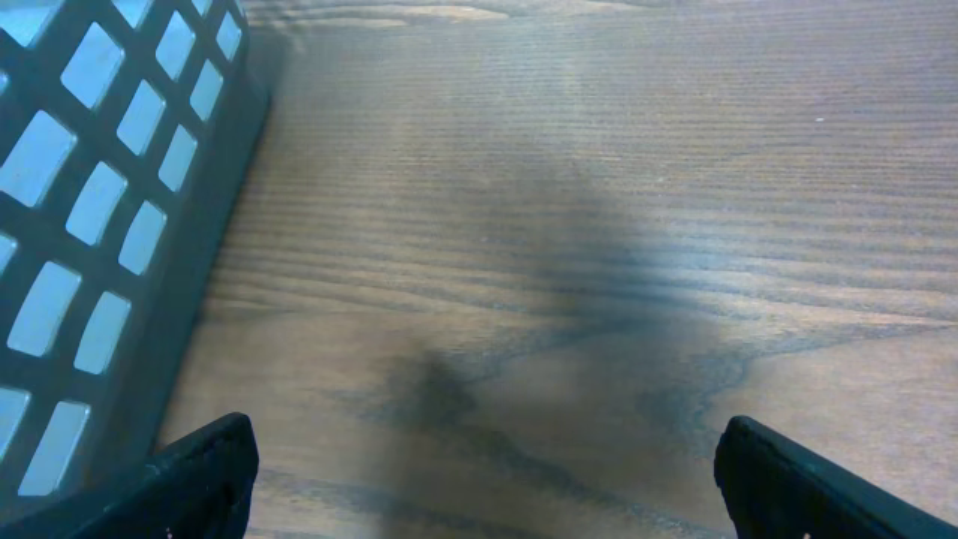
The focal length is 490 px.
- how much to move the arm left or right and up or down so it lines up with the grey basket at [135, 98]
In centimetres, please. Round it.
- 12cm to the left and 5cm up
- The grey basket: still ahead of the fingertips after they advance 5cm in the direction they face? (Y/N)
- Y
